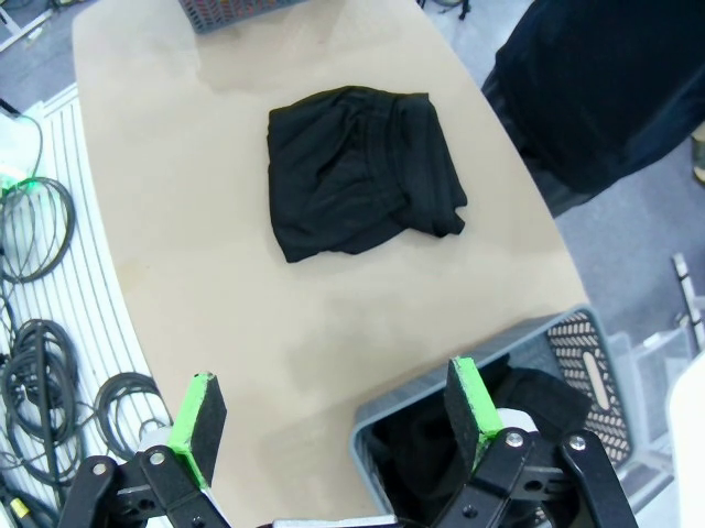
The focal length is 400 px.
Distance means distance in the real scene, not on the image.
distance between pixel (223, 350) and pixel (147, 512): 42 centimeters.
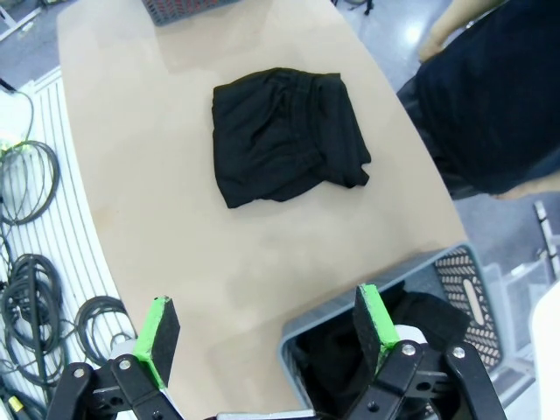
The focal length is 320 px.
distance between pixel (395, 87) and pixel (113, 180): 146 centimeters.
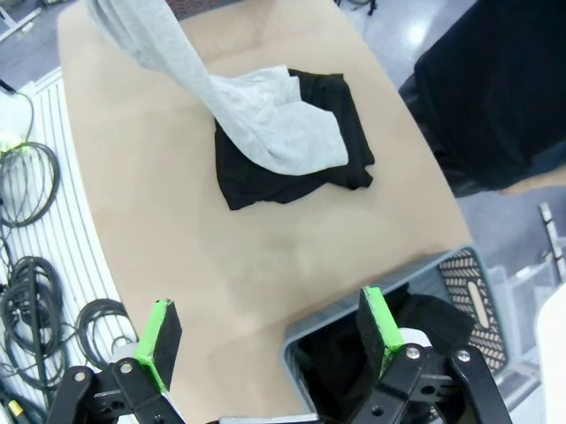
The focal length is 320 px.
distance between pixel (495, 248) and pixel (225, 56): 158 centimeters.
